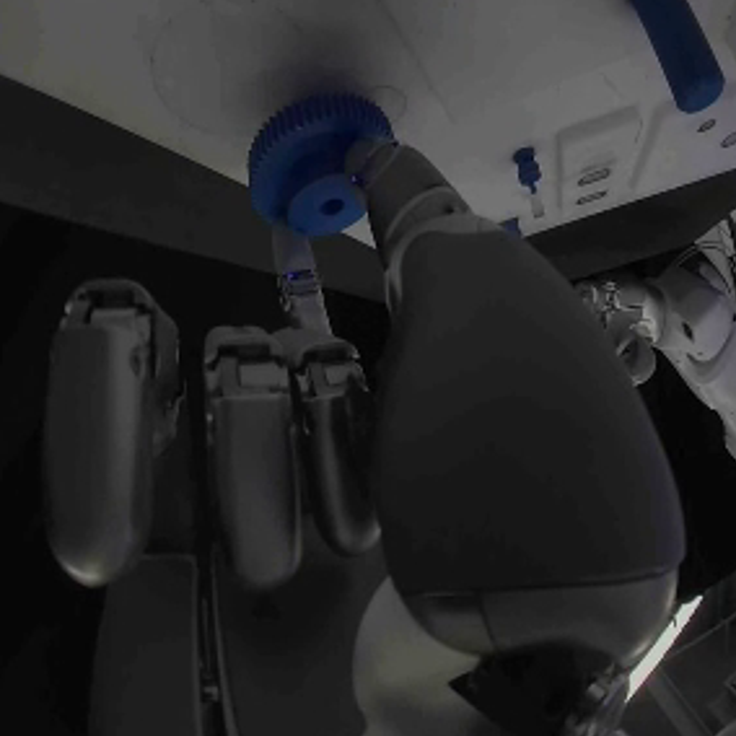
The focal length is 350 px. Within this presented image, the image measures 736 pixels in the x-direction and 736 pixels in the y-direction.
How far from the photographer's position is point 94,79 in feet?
0.277

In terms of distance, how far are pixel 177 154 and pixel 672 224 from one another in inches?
22.06

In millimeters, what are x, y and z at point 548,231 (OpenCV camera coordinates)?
(192, -111, 327)

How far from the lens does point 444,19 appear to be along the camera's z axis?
79 millimetres

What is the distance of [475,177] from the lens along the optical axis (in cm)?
20.4

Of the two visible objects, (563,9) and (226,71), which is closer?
(563,9)

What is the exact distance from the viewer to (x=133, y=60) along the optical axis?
8.4 cm

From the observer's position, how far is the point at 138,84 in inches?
3.70

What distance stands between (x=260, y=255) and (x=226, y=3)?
0.669 feet

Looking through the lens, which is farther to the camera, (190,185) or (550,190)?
(550,190)

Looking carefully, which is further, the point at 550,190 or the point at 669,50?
the point at 550,190

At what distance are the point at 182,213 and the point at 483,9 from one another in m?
0.188

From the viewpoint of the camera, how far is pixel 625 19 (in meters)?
0.071

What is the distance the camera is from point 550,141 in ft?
0.553

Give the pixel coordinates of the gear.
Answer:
(314, 164)

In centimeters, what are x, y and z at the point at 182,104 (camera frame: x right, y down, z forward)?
(-7.5, -8.0, 11.0)

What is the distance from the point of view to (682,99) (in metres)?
0.060

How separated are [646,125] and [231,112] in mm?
231
